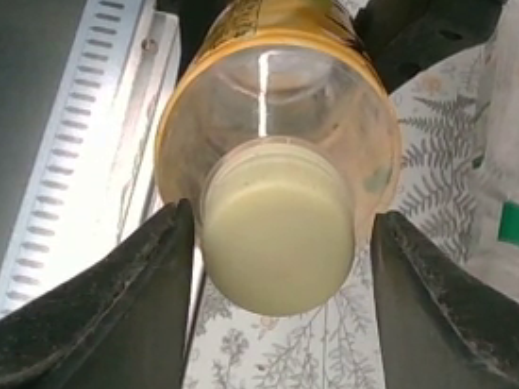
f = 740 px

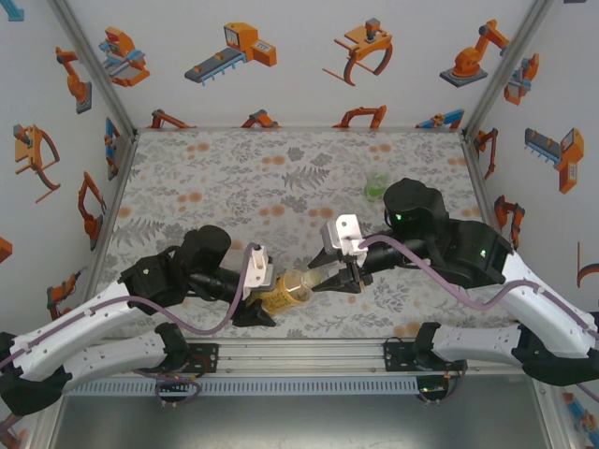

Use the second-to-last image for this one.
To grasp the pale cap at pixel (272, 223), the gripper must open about 2.9 centimetres.
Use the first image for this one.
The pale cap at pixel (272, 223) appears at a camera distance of 14.1 centimetres.
